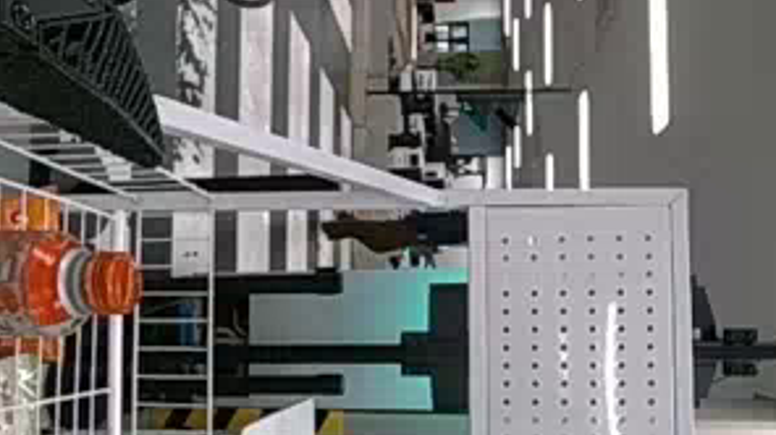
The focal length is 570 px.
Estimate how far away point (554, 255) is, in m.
0.505
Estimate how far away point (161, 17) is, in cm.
242.2
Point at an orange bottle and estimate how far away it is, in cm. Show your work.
Position in the image: (1, 284)
Edges: (27, 231), (27, 336)
Size in the image = 336 - 231 = 105 px
Physical size ≈ 6.0 cm
Depth = focal length × physical size / size in the image = 570 × 6.0 / 105 = 32.6 cm
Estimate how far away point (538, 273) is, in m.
0.506
